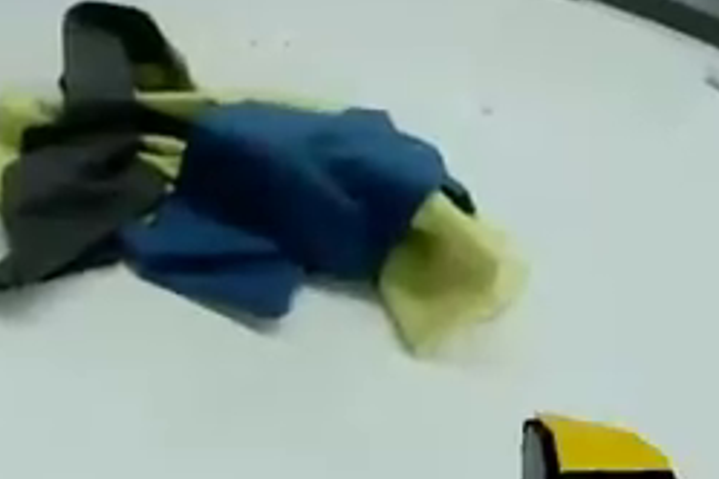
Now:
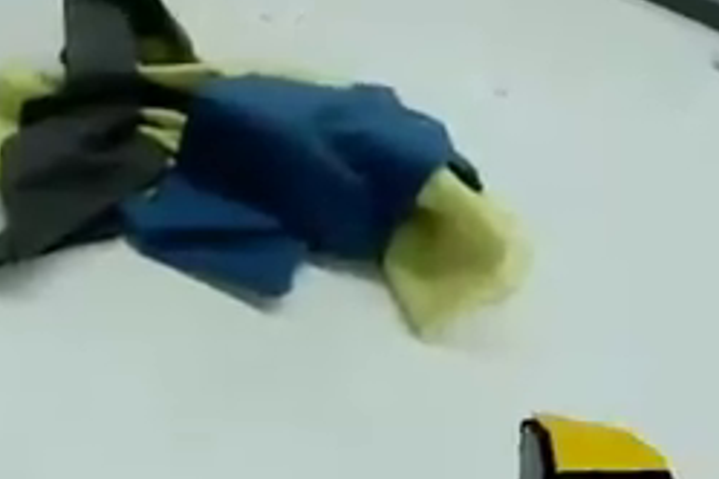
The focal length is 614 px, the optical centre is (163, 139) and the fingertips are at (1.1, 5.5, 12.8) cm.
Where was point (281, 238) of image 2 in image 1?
[279, 261]
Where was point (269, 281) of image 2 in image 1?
[268, 303]
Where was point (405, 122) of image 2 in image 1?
[400, 147]
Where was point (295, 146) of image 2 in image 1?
[291, 172]
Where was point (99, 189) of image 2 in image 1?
[99, 216]
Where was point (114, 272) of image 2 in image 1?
[114, 297]
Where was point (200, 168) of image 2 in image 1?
[199, 194]
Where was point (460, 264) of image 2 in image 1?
[454, 283]
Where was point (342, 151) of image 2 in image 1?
[337, 176]
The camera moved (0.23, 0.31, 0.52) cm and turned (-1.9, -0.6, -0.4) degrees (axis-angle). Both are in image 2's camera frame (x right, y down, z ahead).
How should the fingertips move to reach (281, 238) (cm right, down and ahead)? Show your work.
Same point in image 1: (279, 261)
Lens distortion: small
With the camera's turn undone = (279, 261) rotated by (1.9, 0.6, 0.4) degrees = (284, 241)
Disparity in x = 284 - 281 = 3 px, too small to triangulate
Depth ~ 29.7 cm
Right of the camera = (x - centre x) * depth / focal length = (281 - 163) * 29.7 / 614 = 5.7 cm
Down from the camera = (y - centre y) * depth / focal length = (238 - 139) * 29.7 / 614 = 4.8 cm
From the fingertips = (right, down, depth) - fingertips = (5.7, 4.8, 29.7) - (1.1, 5.5, 12.8) = (4.6, -0.7, 16.9) cm
Is that point where the fingertips would close? no
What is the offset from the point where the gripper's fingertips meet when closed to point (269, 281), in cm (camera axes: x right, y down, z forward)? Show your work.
Same point in image 1: (268, 303)
Lens distortion: small
With the camera's turn undone = (268, 303) rotated by (1.9, 0.6, 0.4) degrees = (273, 282)
Disparity in x = 273 - 269 = 4 px, too small to triangulate
Depth ~ 27.2 cm
Right of the camera ~ 4.9 cm
Down from the camera ~ 6.5 cm
From the fingertips = (right, down, depth) - fingertips = (4.9, 6.5, 27.2) - (1.1, 5.5, 12.8) = (3.8, 1.0, 14.4) cm
Is that point where the fingertips would close? no
